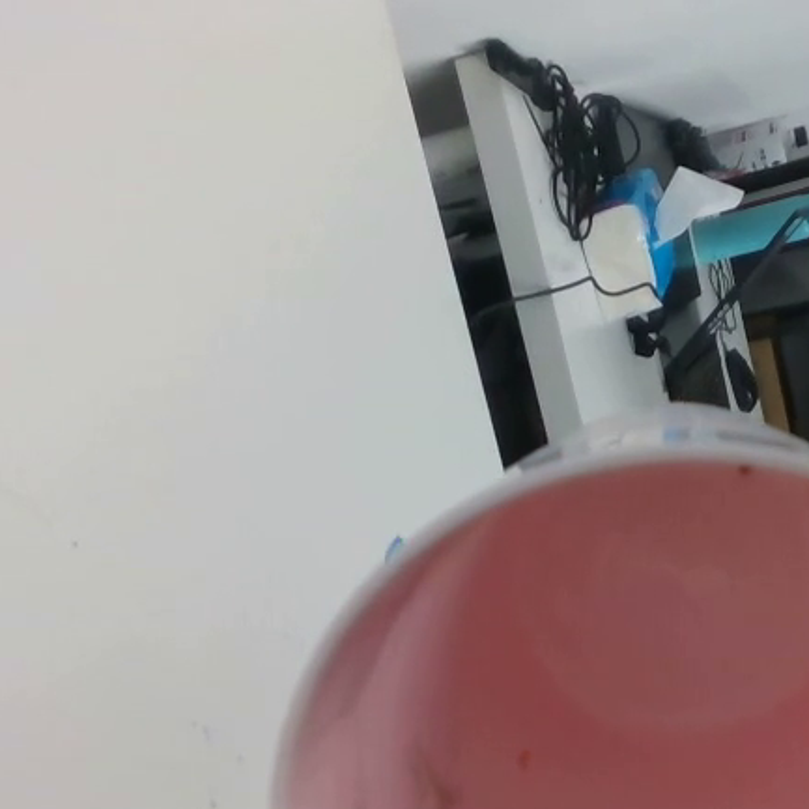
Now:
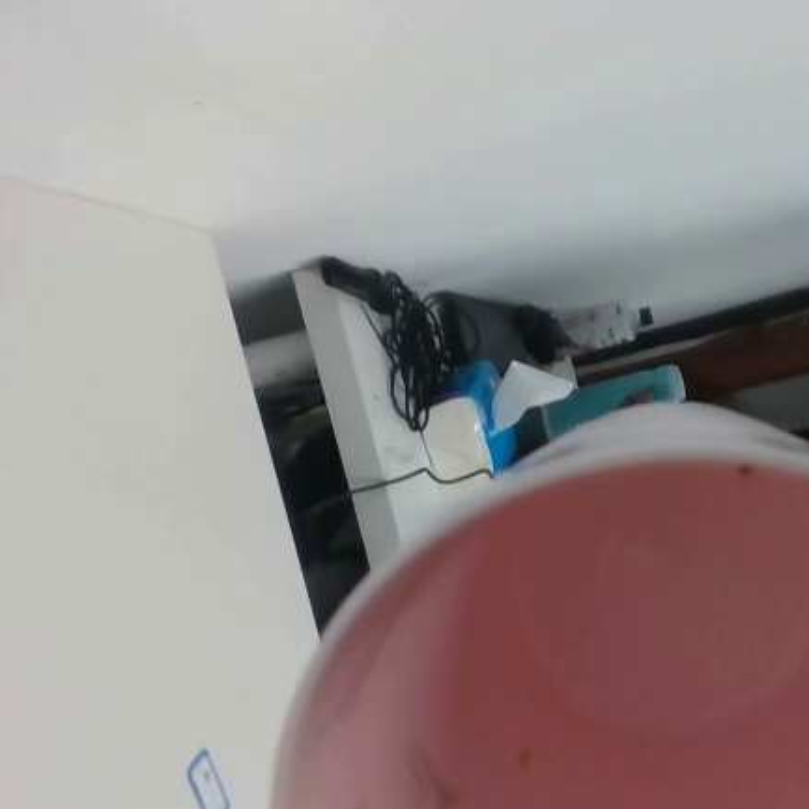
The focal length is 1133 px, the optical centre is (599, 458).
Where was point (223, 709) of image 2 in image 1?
[413, 497]
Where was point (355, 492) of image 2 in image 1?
[519, 300]
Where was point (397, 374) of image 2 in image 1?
[558, 178]
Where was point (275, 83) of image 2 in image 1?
out of view
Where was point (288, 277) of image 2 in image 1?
[452, 64]
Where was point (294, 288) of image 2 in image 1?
[457, 77]
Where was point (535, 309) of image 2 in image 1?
[686, 123]
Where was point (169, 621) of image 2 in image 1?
[361, 402]
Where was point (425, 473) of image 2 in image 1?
[590, 282]
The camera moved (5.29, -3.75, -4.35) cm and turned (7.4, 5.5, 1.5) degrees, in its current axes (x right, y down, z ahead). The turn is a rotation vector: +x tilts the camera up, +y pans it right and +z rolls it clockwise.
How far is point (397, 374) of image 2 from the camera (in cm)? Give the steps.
In image 1: (558, 178)
Lens distortion: small
Without the rotation = (558, 178) rotated by (-7.4, -5.5, -1.5) degrees = (445, 330)
Shift in x = 445 - 397 = 48 px
Pixels from centre = 445 - 599 = -154 px
Depth = (focal length · move right - pixels from centre · move ahead) / shift = (1133 · 5.29 - (-154) · (-4.35)) / 48 = (5993.57 - 669.9) / 48 = 5323.67 / 48 = 110.9 cm
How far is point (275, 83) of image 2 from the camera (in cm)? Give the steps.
In image 1: out of view, so can't triangulate
Depth by eye ≈ 57.9 cm
